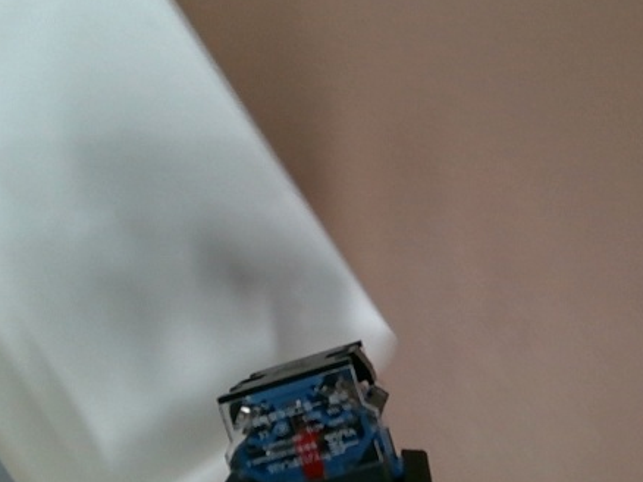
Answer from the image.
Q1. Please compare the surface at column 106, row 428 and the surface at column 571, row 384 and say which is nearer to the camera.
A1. the surface at column 106, row 428

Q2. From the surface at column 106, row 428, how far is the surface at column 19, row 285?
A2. 88mm

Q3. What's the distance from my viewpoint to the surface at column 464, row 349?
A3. 472mm

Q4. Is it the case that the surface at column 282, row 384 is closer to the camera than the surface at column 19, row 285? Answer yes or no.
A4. yes

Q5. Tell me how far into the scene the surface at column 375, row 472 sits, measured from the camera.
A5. 124mm

